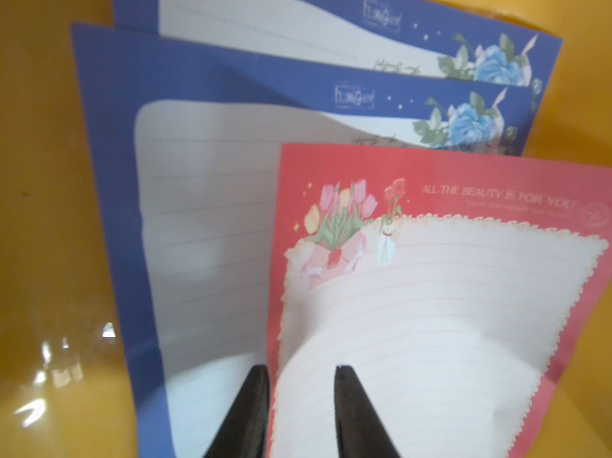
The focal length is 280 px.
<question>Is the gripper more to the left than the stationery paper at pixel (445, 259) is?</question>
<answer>yes</answer>
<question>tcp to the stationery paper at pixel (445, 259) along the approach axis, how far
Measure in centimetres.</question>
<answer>3.7 centimeters</answer>
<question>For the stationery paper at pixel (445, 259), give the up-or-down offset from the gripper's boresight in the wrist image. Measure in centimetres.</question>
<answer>up by 1.8 centimeters</answer>
